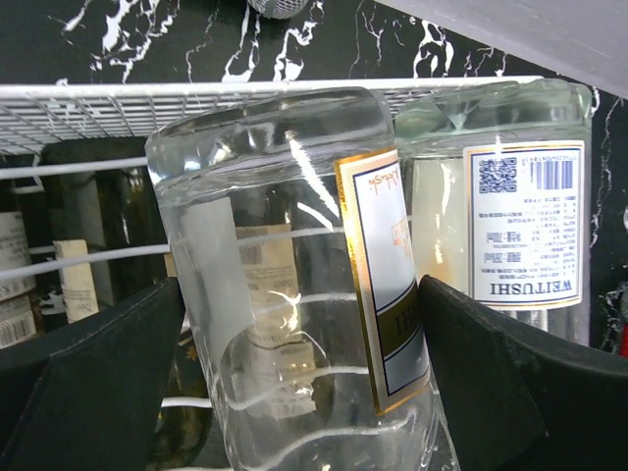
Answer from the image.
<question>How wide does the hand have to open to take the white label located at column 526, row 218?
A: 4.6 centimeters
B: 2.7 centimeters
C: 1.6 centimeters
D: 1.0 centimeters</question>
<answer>A: 4.6 centimeters</answer>
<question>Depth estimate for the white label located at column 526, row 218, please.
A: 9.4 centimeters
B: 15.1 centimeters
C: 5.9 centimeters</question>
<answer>B: 15.1 centimeters</answer>
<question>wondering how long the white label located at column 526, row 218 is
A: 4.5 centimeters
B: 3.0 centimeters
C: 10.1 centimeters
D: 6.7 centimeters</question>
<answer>D: 6.7 centimeters</answer>
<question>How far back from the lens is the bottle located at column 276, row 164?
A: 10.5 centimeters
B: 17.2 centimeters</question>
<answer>A: 10.5 centimeters</answer>
